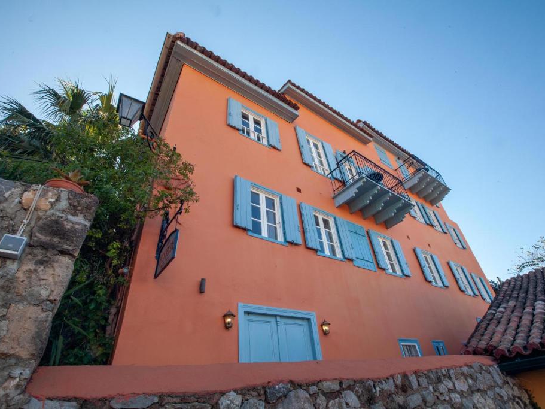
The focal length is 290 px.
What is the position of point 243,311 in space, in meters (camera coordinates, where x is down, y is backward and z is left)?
(1.70, -4.67, 0.45)

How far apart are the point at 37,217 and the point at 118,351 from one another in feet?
6.10

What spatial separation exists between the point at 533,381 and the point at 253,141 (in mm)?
7719

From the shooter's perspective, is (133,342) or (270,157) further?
(270,157)

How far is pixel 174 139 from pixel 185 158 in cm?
50

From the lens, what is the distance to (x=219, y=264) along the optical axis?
490 centimetres

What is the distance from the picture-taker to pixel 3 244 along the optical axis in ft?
7.54

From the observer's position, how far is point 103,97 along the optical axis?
6669mm

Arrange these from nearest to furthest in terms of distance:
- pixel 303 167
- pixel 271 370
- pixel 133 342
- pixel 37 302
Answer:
pixel 37 302, pixel 271 370, pixel 133 342, pixel 303 167

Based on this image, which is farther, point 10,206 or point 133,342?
point 133,342

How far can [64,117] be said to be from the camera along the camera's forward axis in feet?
20.6

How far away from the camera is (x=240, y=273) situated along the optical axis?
5021 millimetres

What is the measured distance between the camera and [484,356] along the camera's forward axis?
18.1 ft

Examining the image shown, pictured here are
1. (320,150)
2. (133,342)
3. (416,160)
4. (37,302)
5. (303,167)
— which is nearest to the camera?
(37,302)

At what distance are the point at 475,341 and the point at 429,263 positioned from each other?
4504 millimetres

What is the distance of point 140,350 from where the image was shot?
3.62 m

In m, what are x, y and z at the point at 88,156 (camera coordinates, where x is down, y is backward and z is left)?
(-0.73, -4.54, 2.79)

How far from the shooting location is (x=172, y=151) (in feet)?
16.7

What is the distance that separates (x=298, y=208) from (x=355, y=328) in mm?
2845

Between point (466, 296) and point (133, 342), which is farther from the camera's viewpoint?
point (466, 296)

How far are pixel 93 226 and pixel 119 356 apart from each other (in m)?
1.80

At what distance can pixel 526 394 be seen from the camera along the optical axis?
5534 mm

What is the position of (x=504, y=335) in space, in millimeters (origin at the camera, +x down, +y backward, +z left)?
(2627, -5769, -4671)
